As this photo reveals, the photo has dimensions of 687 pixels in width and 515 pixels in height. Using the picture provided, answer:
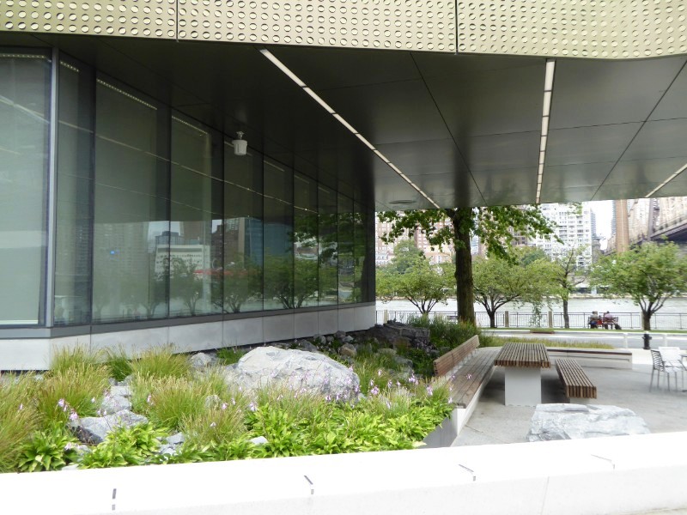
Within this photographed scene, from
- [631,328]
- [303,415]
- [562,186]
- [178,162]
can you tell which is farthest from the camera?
[631,328]

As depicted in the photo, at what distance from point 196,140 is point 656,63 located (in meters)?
7.63

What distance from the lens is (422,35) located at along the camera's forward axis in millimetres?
6797

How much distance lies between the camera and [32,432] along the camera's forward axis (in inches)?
181

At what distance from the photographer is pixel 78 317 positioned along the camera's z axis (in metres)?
7.68

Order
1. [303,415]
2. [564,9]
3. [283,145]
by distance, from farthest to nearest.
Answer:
[283,145] → [564,9] → [303,415]

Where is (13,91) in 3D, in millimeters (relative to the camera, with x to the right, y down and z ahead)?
(-4266, -2147, 7383)

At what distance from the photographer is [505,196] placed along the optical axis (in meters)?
17.5

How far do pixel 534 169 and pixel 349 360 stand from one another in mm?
7070

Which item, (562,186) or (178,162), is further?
(562,186)

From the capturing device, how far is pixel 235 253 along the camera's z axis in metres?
11.8

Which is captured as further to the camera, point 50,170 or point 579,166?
point 579,166

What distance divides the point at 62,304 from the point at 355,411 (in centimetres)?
417

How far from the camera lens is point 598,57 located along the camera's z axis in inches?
268

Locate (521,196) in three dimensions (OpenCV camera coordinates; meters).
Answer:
(5.55, -1.88, 17.78)

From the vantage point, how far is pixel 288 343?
13.3m

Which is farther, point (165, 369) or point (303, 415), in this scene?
point (165, 369)

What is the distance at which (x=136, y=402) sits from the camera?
5.62m

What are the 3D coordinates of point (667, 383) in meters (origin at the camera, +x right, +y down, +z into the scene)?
(7.39, 2.87, 13.03)

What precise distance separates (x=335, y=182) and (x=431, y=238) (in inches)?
344

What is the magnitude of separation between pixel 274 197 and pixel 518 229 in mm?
13229

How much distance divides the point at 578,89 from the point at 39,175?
7496mm

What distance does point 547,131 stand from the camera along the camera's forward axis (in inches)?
417
